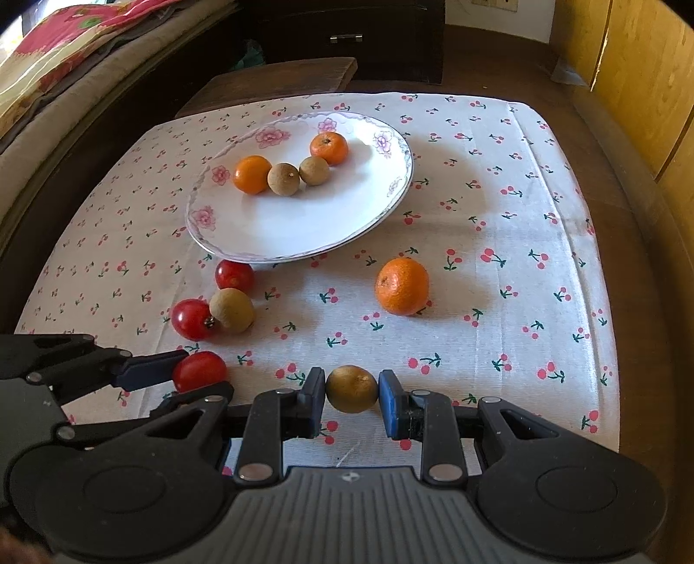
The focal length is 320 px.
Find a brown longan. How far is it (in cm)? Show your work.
Position in the image: (351, 389)
Edges: (351, 365), (351, 413)
Apparent size = 413 - 365 = 48 px
Physical size: about 2.1 cm
Distance = focal length * physical size / apparent size = 320 * 2.1 / 48 = 14.0 cm
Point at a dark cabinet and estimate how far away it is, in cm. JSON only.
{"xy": [347, 39], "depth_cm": 70.9}
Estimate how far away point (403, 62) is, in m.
0.758
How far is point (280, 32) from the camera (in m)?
0.695
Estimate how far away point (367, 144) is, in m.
0.269
